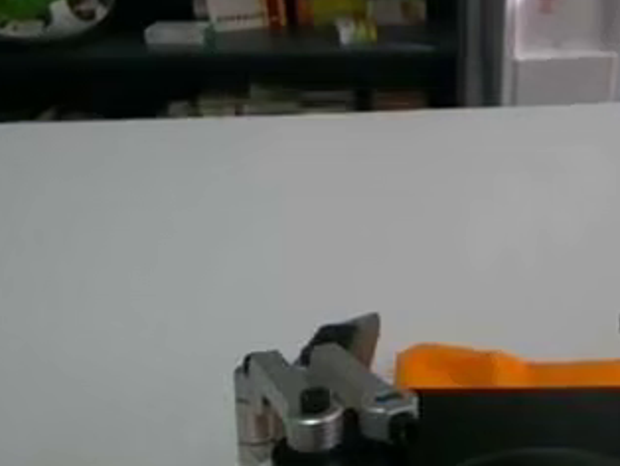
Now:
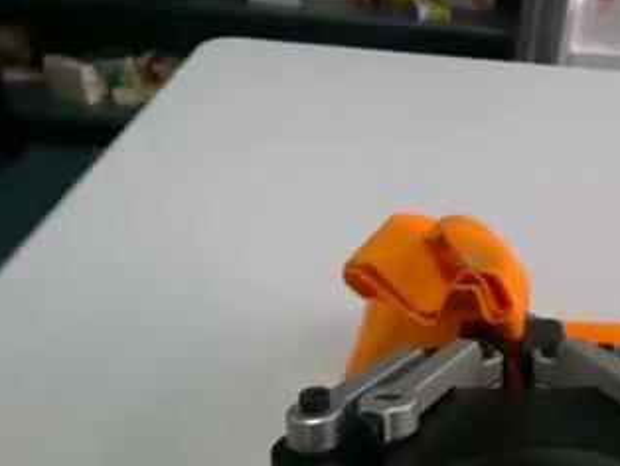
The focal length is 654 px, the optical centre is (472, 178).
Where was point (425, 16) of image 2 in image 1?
[348, 39]
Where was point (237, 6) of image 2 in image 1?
[137, 51]
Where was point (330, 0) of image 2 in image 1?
[242, 33]
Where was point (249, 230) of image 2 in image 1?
out of view
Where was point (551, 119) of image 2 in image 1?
[447, 204]
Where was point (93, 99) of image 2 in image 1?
out of view
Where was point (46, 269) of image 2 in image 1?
out of view
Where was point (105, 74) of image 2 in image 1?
out of view
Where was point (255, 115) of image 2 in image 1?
out of view
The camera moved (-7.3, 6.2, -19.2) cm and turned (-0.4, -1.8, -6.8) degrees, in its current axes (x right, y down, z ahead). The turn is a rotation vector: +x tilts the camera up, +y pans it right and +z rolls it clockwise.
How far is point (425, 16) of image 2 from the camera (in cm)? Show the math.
Match in image 1: (348, 39)
Lens distortion: small
With the camera's turn undone = (348, 39) rotated by (0.4, 1.8, 6.8) degrees = (386, 22)
Disparity in x = 386 − 425 = -39 px
Pixels from centre = 386 − 472 = -86 px
Depth = (focal length × move right − pixels from centre × move ahead) / disparity = (654 × (-7.3) − (-86) × (-19.2)) / (-39) = (-4774.2 − 1651.2) / (-39) = -6425.4 / (-39) = 164.8 cm
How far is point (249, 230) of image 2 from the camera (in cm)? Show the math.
Match in image 1: out of view, so can't triangulate
Estimated depth ≈ 40.9 cm
